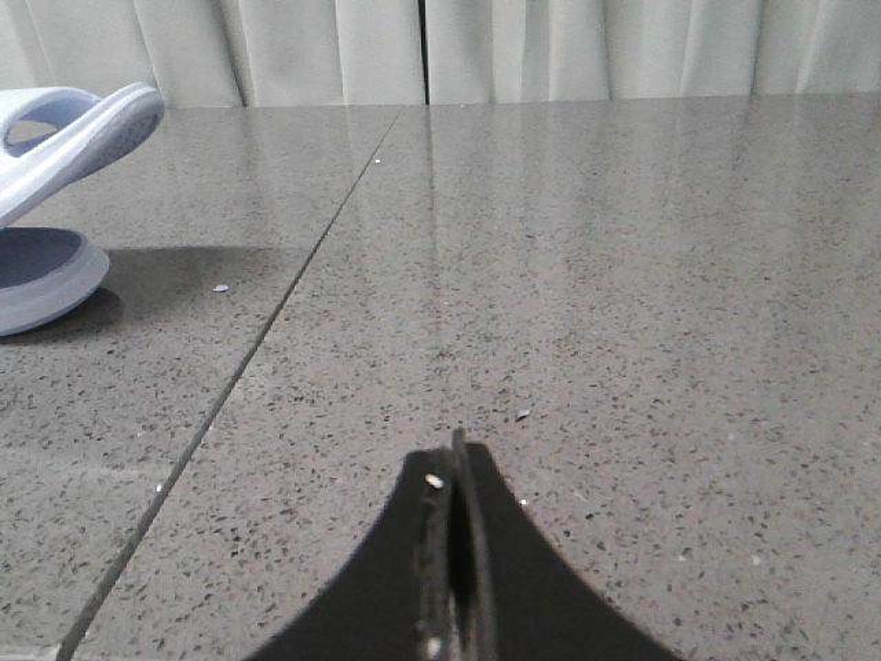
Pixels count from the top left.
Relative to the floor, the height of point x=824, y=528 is 0 cm.
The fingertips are 7 cm off the floor.
